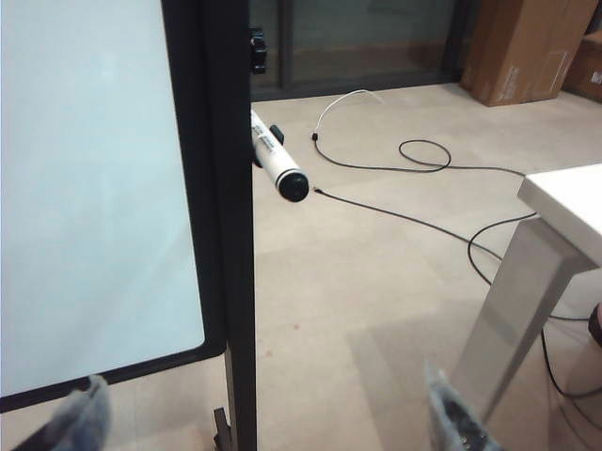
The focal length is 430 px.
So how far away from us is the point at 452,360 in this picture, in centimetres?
about 110.4 centimetres

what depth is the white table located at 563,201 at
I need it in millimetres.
about 376 millimetres

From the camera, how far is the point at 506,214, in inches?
about 65.1 inches

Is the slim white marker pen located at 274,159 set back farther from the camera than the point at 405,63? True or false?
false

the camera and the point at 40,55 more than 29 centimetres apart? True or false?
false

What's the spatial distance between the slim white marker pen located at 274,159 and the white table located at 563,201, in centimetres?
about 29.0 centimetres

